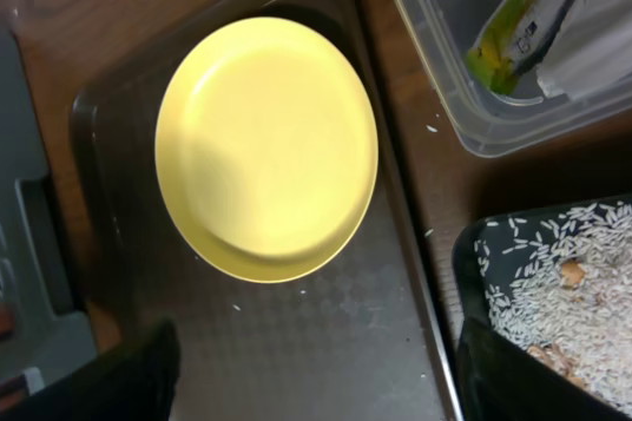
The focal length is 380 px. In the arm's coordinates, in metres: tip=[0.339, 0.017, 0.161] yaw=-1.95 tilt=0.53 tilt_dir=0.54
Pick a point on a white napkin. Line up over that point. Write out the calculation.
White napkin: at (619, 33)
Going straight down, the gripper lands at: (425, 236)
Gap right in the picture ≈ 0.083 m
Gap up in the picture ≈ 0.102 m
Picture right, in the arm's axes = (cos(yaw), sin(yaw)) = (cos(-1.95), sin(-1.95)) = (-0.370, -0.929)
Picture up, in the arm's axes = (-sin(yaw), cos(yaw)) = (0.929, -0.370)
Move = gap right × picture right + gap up × picture up = 0.083 × (-0.370, -0.929) + 0.102 × (0.929, -0.370) = (0.064, -0.115) m
Goal = tip + move = (0.339, 0.017) + (0.064, -0.115) = (0.403, -0.098) m
Length of the move = √(0.064² + (-0.115)²) = 0.132 m
Lined up already (within 0.02 m)? 0.132 ≥ 0.02, so no
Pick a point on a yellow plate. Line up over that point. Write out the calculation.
Yellow plate: at (265, 137)
Going straight down, the gripper lands at: (425, 236)
Gap right in the picture ≈ -0.117 m
Gap up in the picture ≈ 0.066 m
Picture right, in the arm's axes = (cos(yaw), sin(yaw)) = (cos(-1.95), sin(-1.95)) = (-0.370, -0.929)
Picture up, in the arm's axes = (-sin(yaw), cos(yaw)) = (0.929, -0.370)
Move = gap right × picture right + gap up × picture up = -0.117 × (-0.370, -0.929) + 0.066 × (0.929, -0.370) = (0.105, 0.084) m
Goal = tip + move = (0.339, 0.017) + (0.105, 0.084) = (0.444, 0.101) m
Length of the move = √(0.105² + 0.084²) = 0.134 m
Lined up already (within 0.02 m)? 0.134 ≥ 0.02, so no
